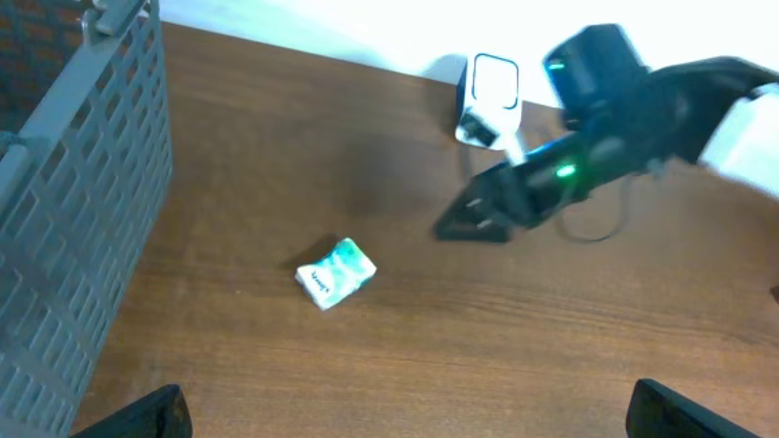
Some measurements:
I need the width of the small teal packet. Round it. Reply in plain English. Answer: Best guess: 5 centimeters.
Looking at this photo, what's the depth of the small teal packet? Round it. Reply in plain English. Answer: 49 centimeters, roughly.
Tell me the actual length of the small teal packet. Round it. Reply in plain English. Answer: That's around 7 centimeters.
